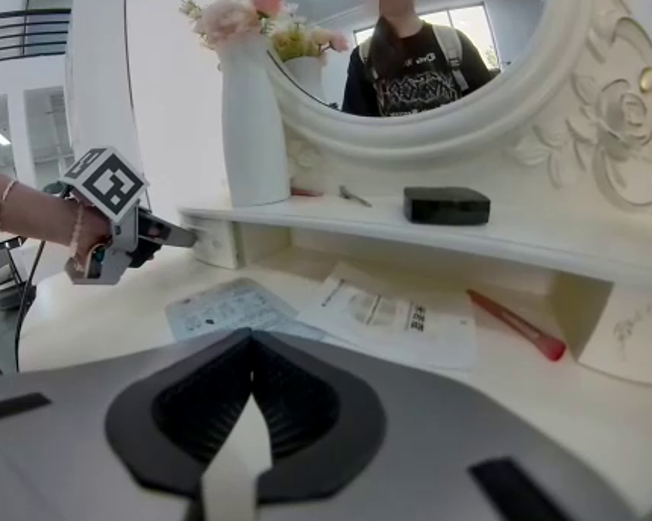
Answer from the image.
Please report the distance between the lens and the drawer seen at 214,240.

305 mm

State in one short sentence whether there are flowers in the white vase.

Yes, there are flowers in the white vase.

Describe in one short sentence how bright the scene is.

The scene is brightly lit, with pale surfaces that look almost washed out in places.

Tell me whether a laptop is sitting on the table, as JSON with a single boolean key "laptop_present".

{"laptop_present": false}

